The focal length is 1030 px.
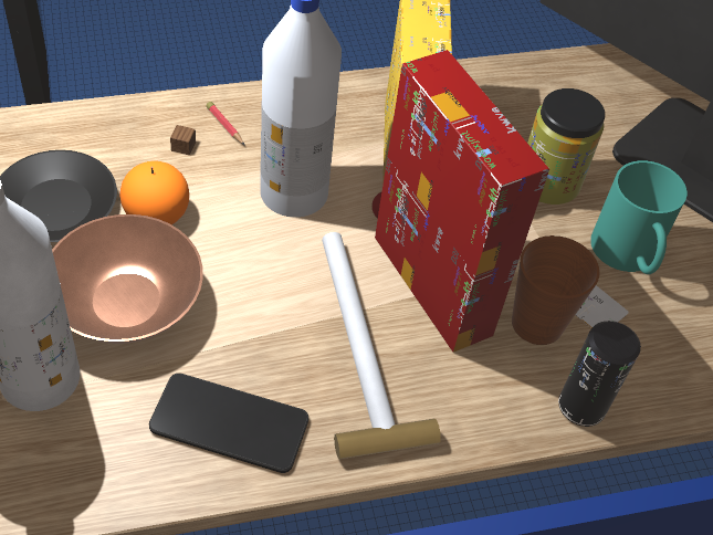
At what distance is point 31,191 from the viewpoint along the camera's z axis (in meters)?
1.279

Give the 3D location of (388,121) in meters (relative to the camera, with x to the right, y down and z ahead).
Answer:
(0.041, -0.189, 1.332)

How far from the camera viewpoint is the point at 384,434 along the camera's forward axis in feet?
3.558

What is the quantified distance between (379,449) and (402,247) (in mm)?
254

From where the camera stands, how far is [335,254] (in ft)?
4.039

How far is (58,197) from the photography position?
1277 millimetres

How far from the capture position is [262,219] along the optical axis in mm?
1288

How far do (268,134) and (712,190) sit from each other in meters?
0.596

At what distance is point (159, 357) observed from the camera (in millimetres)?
1149

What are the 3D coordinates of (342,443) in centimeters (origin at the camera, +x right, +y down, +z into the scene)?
(-1.5, 18.4, 107.4)

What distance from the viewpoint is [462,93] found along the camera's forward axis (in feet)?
3.417

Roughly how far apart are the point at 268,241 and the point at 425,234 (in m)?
0.219

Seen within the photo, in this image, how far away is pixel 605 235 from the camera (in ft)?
4.160

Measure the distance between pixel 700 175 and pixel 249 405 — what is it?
69.0cm

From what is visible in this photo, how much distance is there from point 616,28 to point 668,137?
6.60 inches

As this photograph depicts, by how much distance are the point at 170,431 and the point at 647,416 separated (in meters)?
0.525

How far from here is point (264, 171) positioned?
1260 millimetres

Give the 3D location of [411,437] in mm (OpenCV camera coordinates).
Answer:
(58, 179, 1089)
